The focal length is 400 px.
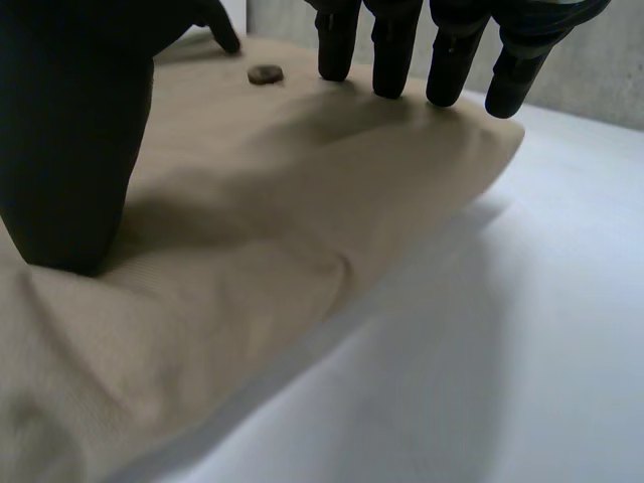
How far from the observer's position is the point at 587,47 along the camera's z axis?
0.481 m

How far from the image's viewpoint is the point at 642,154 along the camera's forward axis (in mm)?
366

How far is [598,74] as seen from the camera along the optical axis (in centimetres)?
48.3

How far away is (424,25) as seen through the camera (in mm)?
599

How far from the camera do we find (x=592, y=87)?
49.1 cm

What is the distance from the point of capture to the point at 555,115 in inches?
18.86

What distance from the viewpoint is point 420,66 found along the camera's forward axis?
624 mm

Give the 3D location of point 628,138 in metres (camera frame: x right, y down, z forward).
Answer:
(0.331, -0.107, 0.419)

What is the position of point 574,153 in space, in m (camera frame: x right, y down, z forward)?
(0.220, -0.073, 0.338)

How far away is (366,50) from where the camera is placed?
2.217 feet

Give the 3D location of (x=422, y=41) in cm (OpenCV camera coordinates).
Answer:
(16.0, -30.4, 61.0)

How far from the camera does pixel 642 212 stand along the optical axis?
24.1 centimetres
